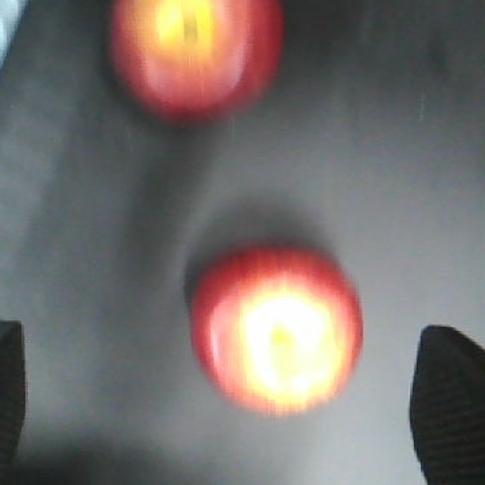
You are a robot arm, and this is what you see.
How far from the tips of my gripper is the dark apple located at (196, 7)?
Answer:
About 195 millimetres.
